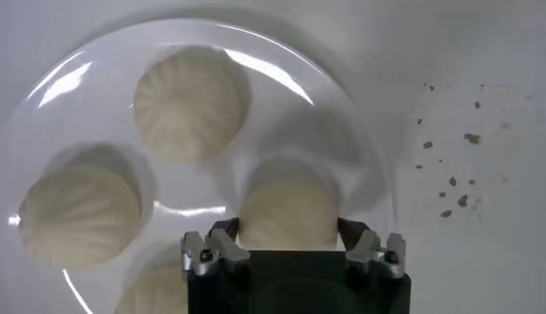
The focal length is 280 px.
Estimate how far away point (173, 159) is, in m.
0.221
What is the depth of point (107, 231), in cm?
20.2
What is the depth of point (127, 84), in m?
0.220
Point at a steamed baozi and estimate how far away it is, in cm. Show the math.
Location: (80, 208)
Endpoints: (63, 170), (95, 263)
Size in pixels = √((95 - 63)² + (263 - 170)²) = 98 px
Actual size ≈ 7.4 cm
Distance from the camera = focal length · actual size / size in pixels = 280 · 7.4 / 98 = 21.1 cm
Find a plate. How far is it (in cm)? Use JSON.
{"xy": [69, 126], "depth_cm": 22.1}
